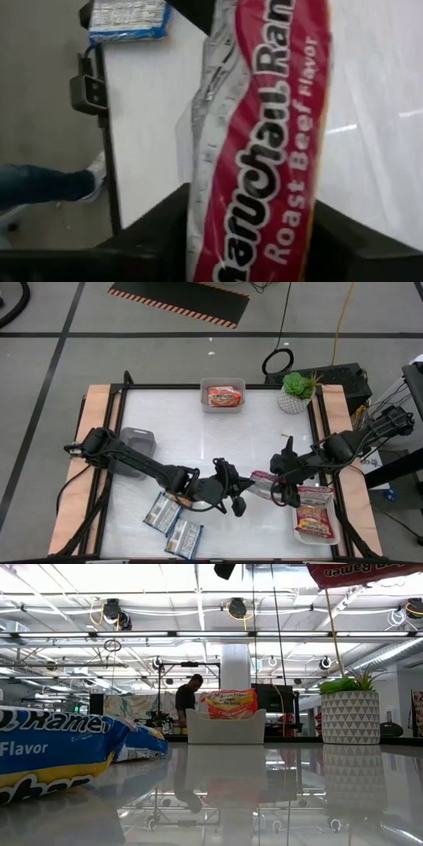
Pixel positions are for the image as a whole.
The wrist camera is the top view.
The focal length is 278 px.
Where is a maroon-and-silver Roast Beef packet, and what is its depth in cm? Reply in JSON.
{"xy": [259, 143], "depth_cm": 6.7}
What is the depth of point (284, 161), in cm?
6.6
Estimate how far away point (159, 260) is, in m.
0.06
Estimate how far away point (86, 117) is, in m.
1.42
